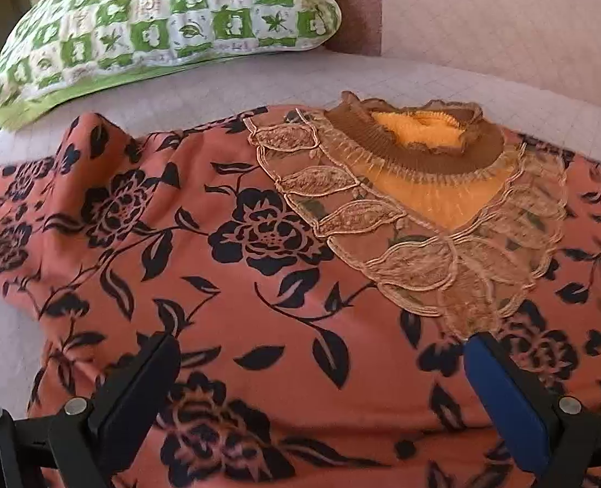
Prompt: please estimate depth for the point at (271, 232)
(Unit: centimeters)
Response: 20.3cm

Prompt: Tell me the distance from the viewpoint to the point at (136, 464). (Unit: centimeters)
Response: 11.6cm

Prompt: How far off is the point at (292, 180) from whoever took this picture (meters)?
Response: 0.227m

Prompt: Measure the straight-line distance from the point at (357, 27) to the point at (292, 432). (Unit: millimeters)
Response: 490mm

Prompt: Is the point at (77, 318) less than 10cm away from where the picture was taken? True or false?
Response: false

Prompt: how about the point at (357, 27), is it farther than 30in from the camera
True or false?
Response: false

